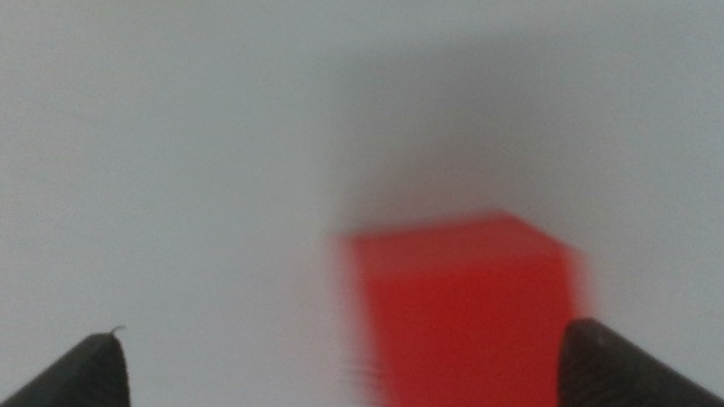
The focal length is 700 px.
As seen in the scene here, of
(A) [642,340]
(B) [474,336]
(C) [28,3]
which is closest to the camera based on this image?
(B) [474,336]

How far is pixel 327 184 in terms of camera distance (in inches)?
7.80

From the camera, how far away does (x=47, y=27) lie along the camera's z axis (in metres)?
0.186

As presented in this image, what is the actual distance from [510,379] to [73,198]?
126 millimetres

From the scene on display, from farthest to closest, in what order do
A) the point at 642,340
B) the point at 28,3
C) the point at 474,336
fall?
1. the point at 642,340
2. the point at 28,3
3. the point at 474,336

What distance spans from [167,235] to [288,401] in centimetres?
6.1

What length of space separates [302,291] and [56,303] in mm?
71

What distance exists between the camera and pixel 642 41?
0.645 ft

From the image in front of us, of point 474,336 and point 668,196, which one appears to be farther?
point 668,196

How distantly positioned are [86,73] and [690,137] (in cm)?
16.8

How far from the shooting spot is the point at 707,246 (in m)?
0.208

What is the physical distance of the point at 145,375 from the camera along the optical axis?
0.674ft

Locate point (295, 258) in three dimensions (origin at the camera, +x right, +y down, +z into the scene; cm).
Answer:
(-1.9, 1.6, 20.1)

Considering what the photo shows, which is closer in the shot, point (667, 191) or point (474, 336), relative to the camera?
point (474, 336)

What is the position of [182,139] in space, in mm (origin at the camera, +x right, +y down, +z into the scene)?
(-50, -18, 194)

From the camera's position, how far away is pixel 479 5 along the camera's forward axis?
19.2cm

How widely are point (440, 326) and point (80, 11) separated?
0.125 m

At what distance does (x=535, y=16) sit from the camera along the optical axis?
194 mm

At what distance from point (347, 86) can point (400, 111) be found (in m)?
0.016

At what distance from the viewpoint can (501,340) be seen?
15.8 centimetres

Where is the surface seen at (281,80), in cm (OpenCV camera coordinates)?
(-2.2, -3.4, 19.2)

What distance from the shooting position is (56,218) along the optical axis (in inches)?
7.68
